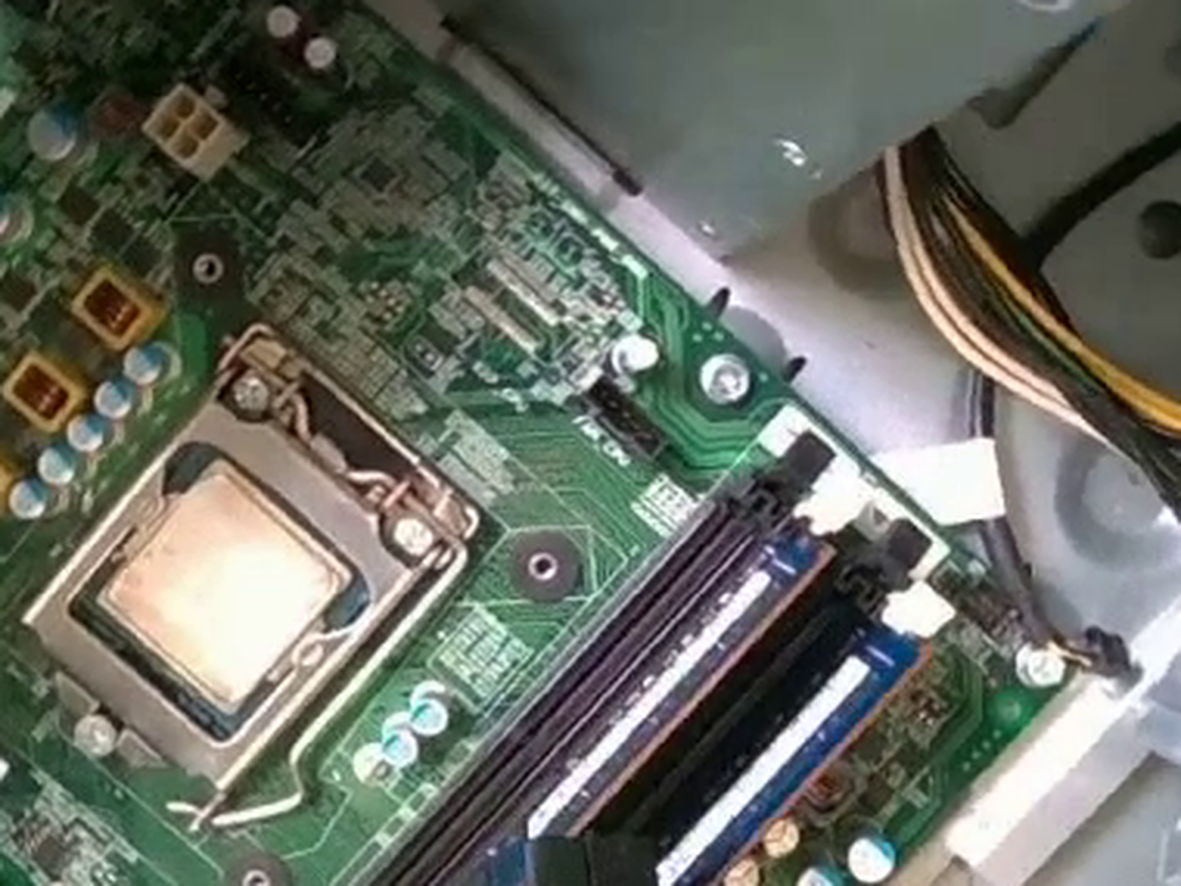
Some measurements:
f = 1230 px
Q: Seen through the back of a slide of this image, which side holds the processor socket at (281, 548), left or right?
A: right
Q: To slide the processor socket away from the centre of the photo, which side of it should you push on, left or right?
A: right
